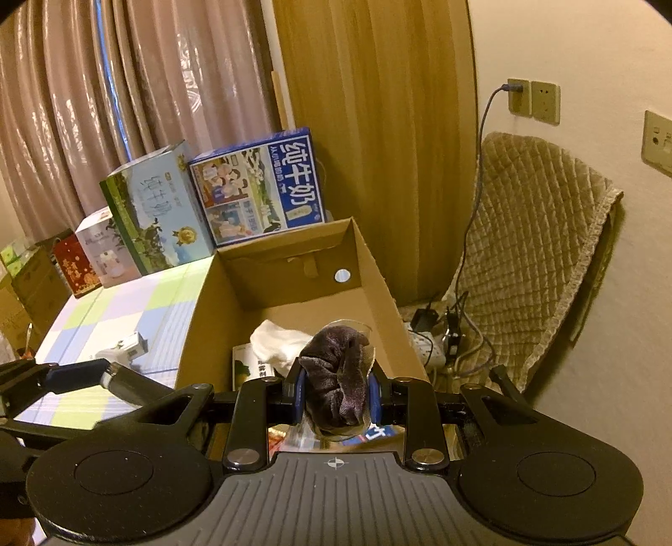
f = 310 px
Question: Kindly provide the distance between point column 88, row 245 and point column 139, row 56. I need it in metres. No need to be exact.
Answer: 1.14 metres

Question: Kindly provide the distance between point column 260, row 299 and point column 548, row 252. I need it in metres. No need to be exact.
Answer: 0.56 metres

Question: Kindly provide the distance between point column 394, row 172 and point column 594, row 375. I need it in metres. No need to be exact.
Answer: 0.72 metres

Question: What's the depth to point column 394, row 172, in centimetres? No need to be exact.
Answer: 79 centimetres

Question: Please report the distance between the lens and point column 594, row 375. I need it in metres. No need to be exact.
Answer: 0.51 metres

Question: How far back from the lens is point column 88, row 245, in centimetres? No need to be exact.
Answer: 61 centimetres

